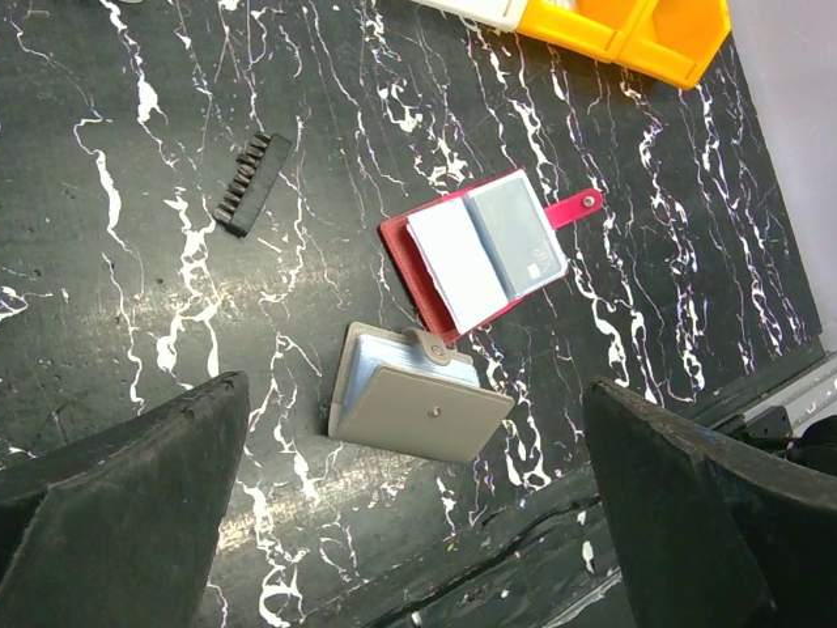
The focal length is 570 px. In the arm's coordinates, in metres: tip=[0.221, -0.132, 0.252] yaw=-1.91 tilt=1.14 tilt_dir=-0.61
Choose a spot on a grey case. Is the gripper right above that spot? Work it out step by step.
Grey case: at (419, 415)
Where the gripper would land: (226, 411)
Error right in the image ≈ 0.111 m
Error up in the image ≈ -0.001 m
Image right, in the arm's axes = (cos(yaw), sin(yaw)) = (cos(-1.91), sin(-1.91)) = (-0.333, -0.943)
Image up, in the arm's axes = (-sin(yaw), cos(yaw)) = (0.943, -0.333)
Move = error right * image right + error up * image up = 0.111 * (-0.333, -0.943) + (-0.001) * (0.943, -0.333) = (-0.038, -0.104) m
Target = tip + move = (0.221, -0.132) + (-0.038, -0.104) = (0.183, -0.236) m
Distance to move = sqrt((-0.038)^2 + (-0.104)^2) = 0.111 m
Lined up (within 0.02 m)? 0.111 >= 0.02, so no
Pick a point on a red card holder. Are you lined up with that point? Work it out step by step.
Red card holder: at (581, 206)
Where the gripper would land: (226, 411)
Error right in the image ≈ 0.294 m
Error up in the image ≈ 0.189 m
Image right, in the arm's axes = (cos(yaw), sin(yaw)) = (cos(-1.91), sin(-1.91)) = (-0.333, -0.943)
Image up, in the arm's axes = (-sin(yaw), cos(yaw)) = (0.943, -0.333)
Move = error right * image right + error up * image up = 0.294 * (-0.333, -0.943) + 0.189 * (0.943, -0.333) = (0.080, -0.340) m
Target = tip + move = (0.221, -0.132) + (0.080, -0.340) = (0.301, -0.472) m
Distance to move = sqrt(0.080^2 + (-0.340)^2) = 0.349 m
Lined up (within 0.02 m)? 0.349 >= 0.02, so no
